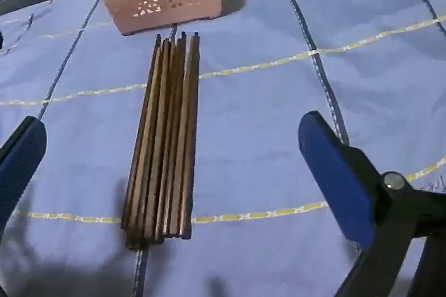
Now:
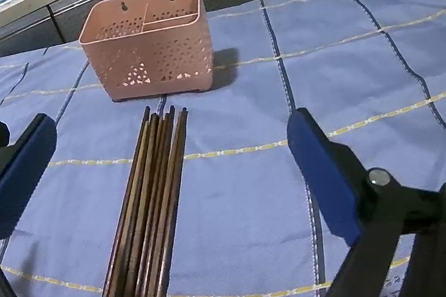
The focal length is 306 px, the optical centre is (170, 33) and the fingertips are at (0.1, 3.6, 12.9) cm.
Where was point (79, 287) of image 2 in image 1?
[95, 220]
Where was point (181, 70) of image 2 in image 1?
out of view
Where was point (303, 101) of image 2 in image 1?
[314, 20]
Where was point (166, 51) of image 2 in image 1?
out of view
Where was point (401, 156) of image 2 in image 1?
[417, 66]
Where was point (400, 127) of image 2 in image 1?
[412, 39]
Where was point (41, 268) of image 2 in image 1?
[53, 204]
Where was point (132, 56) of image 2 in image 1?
out of view
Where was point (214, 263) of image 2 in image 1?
[239, 178]
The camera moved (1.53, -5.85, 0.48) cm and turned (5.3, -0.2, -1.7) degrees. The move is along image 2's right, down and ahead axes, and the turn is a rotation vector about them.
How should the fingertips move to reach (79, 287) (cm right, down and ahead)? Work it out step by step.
Match in image 1: (95, 220)
Lens distortion: too large to triangulate
Depth ≈ 20.3 cm
Right of the camera ≈ -8.5 cm
Down from the camera ≈ 23.8 cm
From the fingertips = (right, down, depth) - fingertips = (-8.5, 23.8, 20.3) - (0.1, 3.6, 12.9) = (-8.6, 20.2, 7.4) cm
Would the fingertips close on that exact spot? no
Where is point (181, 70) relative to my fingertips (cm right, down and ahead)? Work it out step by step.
Match in image 1: out of view, so can't triangulate
Depth ≈ 38.9 cm
Right of the camera = (x - centre x) · depth / focal length = (181 - 170) · 38.9 / 306 = 1.4 cm
Down from the camera = (y - centre y) · depth / focal length = (70 - 33) · 38.9 / 306 = 4.7 cm
From the fingertips = (right, down, depth) - fingertips = (1.4, 4.7, 38.9) - (0.1, 3.6, 12.9) = (1.3, 1.1, 26.0) cm
Would the fingertips close on that exact spot? no
